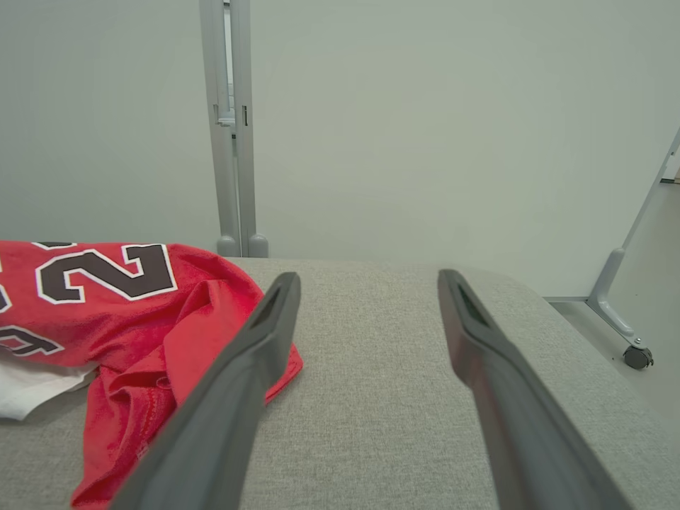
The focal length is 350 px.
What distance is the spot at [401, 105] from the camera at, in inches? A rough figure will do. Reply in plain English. The camera sees the spot at [401, 105] at a depth of 25 in.
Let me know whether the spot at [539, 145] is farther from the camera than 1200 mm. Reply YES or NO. NO
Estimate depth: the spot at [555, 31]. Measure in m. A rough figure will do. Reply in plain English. From where the picture was taken, the spot at [555, 31] is about 0.57 m away.
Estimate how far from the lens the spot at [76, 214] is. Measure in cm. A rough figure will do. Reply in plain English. From the lens, the spot at [76, 214] is about 66 cm away.
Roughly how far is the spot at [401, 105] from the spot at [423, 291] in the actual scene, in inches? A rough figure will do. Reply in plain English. The distance separating the spot at [401, 105] and the spot at [423, 291] is roughly 15 in.
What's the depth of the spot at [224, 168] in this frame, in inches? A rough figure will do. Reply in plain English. The depth of the spot at [224, 168] is 26 in.
